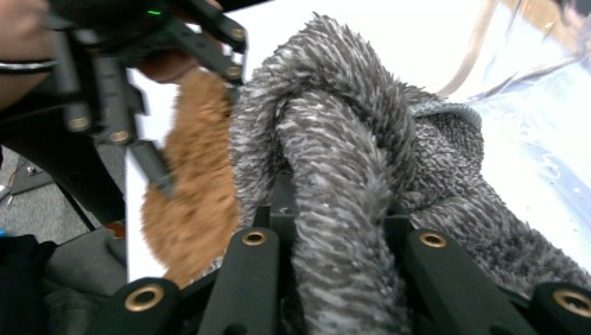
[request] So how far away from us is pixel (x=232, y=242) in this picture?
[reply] 7.1 cm from the camera.
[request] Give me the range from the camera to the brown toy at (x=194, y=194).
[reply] Its depth is about 16.5 cm.
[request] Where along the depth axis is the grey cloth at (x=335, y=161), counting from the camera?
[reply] Roughly 7.7 cm from the viewpoint.
